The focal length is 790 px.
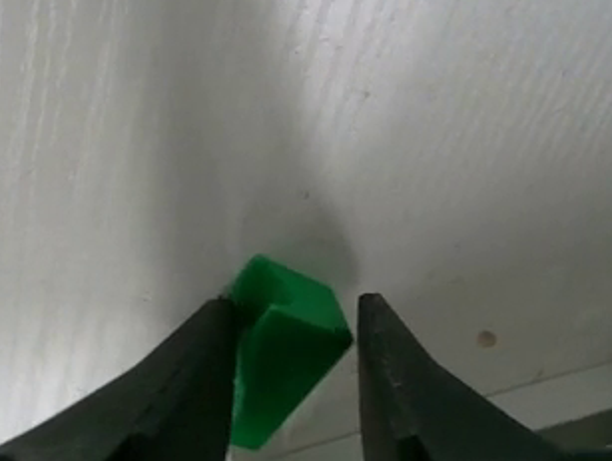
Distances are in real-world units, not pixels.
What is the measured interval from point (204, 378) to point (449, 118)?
0.06 meters

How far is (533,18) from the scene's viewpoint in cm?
13.1

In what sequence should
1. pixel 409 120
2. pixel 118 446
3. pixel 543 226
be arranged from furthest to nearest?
1. pixel 543 226
2. pixel 409 120
3. pixel 118 446

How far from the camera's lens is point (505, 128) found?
0.471ft

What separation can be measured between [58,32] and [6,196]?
29 mm

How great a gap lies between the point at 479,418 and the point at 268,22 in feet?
0.22

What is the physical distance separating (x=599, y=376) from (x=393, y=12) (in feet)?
0.36

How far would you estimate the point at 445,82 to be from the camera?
0.13 meters

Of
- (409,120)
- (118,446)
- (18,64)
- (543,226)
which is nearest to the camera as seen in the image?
(118,446)

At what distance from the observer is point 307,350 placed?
0.14 meters

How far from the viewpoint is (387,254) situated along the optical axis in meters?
0.15

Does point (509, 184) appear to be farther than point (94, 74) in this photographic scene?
Yes

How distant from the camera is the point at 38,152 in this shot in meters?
0.12

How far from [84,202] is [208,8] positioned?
0.04 metres

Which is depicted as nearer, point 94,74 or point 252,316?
point 94,74

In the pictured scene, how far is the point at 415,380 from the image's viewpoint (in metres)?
0.10

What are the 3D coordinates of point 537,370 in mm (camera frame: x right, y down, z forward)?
(55, 33, 188)

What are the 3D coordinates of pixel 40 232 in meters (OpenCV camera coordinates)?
(-0.044, 0.000, 0.132)

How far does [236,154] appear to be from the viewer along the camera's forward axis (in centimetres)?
13.2

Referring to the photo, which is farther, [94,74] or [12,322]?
[12,322]

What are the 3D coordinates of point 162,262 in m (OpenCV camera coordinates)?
(-0.026, 0.006, 0.141)

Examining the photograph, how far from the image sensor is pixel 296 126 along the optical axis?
0.13 meters

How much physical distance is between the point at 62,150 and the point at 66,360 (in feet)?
0.15
